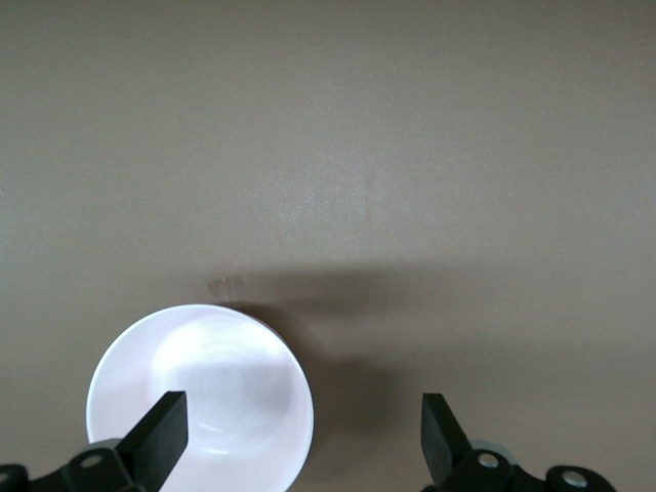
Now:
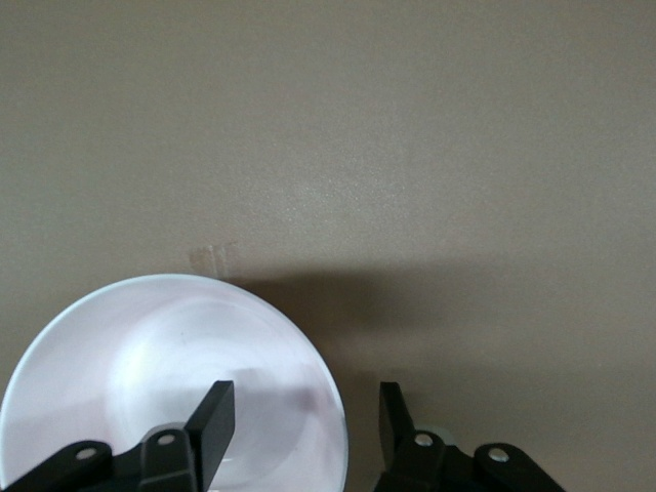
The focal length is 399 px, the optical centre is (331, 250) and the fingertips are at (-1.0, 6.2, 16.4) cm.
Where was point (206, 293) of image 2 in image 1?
[221, 312]
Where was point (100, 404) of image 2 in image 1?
[145, 388]
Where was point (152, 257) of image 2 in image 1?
[181, 286]
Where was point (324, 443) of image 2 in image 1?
[301, 417]
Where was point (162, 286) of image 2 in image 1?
[185, 311]
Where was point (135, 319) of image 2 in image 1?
[169, 330]
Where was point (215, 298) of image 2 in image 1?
[227, 315]
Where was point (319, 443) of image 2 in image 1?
[298, 417]
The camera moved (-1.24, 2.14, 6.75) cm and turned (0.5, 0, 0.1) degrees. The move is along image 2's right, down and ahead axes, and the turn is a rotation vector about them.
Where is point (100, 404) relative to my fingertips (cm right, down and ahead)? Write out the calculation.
Same point in image 1: (145, 388)
Lens distortion: small
Corrected for the turn = (145, 388) rotated by (-0.5, 0, -0.1) degrees = (145, 392)
Parallax in x = 145 - 100 = 45 px
Pixels from centre = 145 - 331 = -186 px
Depth = (focal length * move right - pixels from centre * move ahead) / parallax = (399 * (-1.24) - (-186) * 6.75) / 45 = (-494.76 - (-1255.5)) / 45 = 760.74 / 45 = 16.9 cm
Right of the camera = (x - centre x) * depth / focal length = (100 - 331) * 16.9 / 399 = -9.8 cm
Down from the camera = (y - centre y) * depth / focal length = (404 - 250) * 16.9 / 399 = 6.5 cm
Offset = (right, down, depth) - fingertips = (-9.8, 6.5, 16.9) - (-1.0, 6.2, 16.4) = (-8.8, 0.3, 0.5) cm
If I closed now, would that point be between the fingertips? no
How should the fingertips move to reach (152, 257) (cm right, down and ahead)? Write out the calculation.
Same point in image 1: (181, 286)
Lens distortion: small
Corrected for the turn = (181, 286) rotated by (-0.5, 0, -0.1) degrees = (181, 290)
Parallax in y = 290 - 257 = 33 px
Pixels from centre = 290 - 250 = 40 px
Depth = (focal length * move down - pixels from centre * move ahead) / parallax = (399 * 2.14 - 40 * 6.75) / 33 = (853.86 - 270) / 33 = 583.86 / 33 = 17.7 cm
Right of the camera = (x - centre x) * depth / focal length = (152 - 331) * 17.7 / 399 = -7.9 cm
Down from the camera = (y - centre y) * depth / focal length = (257 - 250) * 17.7 / 399 = 0.3 cm
Offset = (right, down, depth) - fingertips = (-7.9, 0.3, 17.7) - (-1.0, 6.2, 16.4) = (-6.9, -5.9, 1.3) cm
If I closed now, would that point be between the fingertips? no
